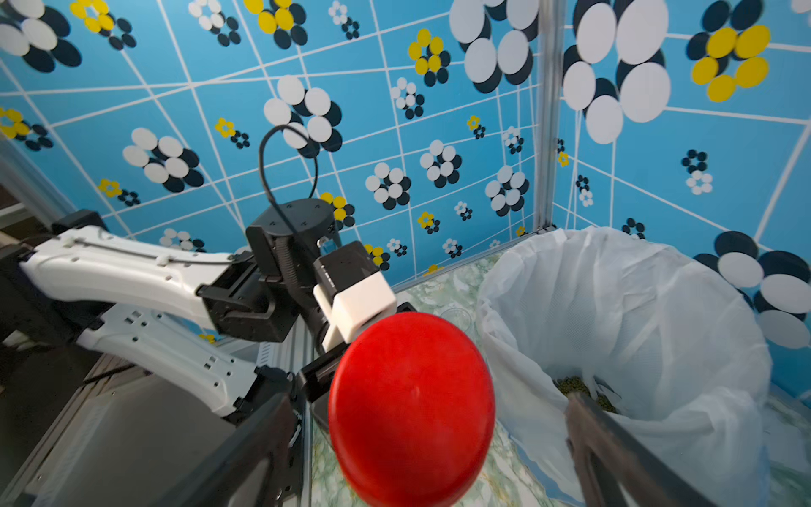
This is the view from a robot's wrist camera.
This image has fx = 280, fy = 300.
- Is the white bag seen at [598, 305] found on the right side of the jaws from the camera's view? (yes/no)
- yes
- i need the depth for the white bag seen at [598, 305]
Don't use digits.
- thirty-nine centimetres
- Report the depth value at the red lid seen at [412, 400]. Don't use digits.
- ten centimetres
